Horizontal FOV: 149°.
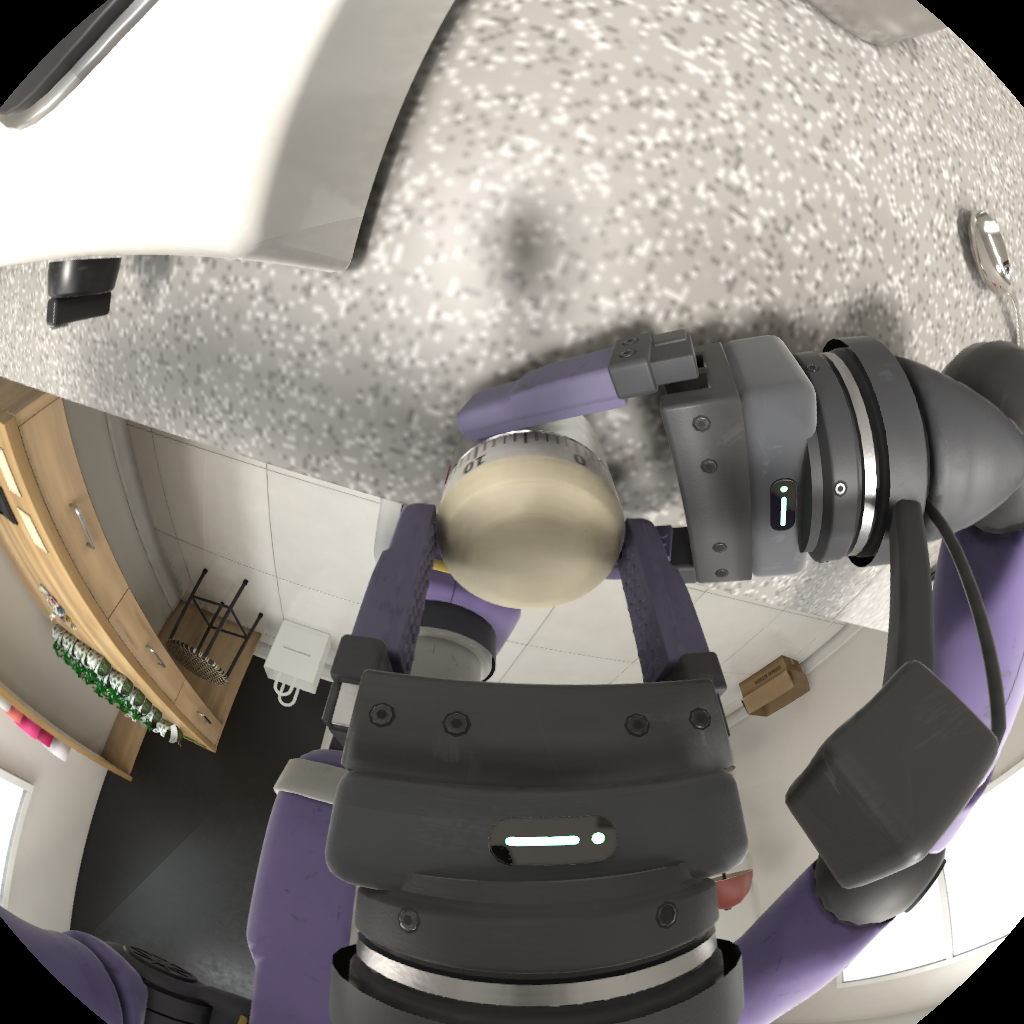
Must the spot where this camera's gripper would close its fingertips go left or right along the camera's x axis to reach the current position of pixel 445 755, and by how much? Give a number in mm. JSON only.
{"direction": "left", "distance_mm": 17}

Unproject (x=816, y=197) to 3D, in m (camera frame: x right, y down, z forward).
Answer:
(0.121, -0.125, 0.085)

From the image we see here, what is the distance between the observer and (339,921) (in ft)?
0.366

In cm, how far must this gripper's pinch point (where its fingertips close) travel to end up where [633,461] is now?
6.6

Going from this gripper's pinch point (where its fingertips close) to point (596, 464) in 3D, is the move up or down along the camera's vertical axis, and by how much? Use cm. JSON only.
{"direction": "up", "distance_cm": 2.1}

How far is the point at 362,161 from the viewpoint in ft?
0.242

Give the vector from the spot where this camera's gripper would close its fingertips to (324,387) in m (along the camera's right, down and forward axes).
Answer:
(-0.085, -0.058, 0.016)

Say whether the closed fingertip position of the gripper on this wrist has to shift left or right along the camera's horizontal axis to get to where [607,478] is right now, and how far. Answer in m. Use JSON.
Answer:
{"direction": "right", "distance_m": 0.024}

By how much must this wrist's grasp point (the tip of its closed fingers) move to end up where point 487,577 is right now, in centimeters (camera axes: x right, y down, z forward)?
(-1.4, 1.5, -0.7)

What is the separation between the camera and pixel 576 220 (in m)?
0.107

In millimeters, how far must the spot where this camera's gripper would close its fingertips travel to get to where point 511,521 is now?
23

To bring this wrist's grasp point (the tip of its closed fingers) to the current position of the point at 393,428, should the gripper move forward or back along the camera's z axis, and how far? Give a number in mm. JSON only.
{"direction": "forward", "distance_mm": 29}

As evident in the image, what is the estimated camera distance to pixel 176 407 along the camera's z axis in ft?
0.481

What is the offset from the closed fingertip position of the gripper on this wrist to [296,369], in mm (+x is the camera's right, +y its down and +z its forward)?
(-96, -66, 10)

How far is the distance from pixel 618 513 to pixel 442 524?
5.3cm

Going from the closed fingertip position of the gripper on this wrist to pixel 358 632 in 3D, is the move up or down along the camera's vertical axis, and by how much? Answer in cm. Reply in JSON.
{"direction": "down", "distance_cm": 2.2}

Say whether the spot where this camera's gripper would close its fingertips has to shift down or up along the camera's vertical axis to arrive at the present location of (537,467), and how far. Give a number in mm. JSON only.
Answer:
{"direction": "up", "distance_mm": 18}

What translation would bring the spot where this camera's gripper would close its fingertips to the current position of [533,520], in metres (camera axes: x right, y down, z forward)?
(0.000, -0.004, -0.022)

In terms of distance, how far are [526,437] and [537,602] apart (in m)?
0.055

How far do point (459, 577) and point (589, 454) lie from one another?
0.058 metres
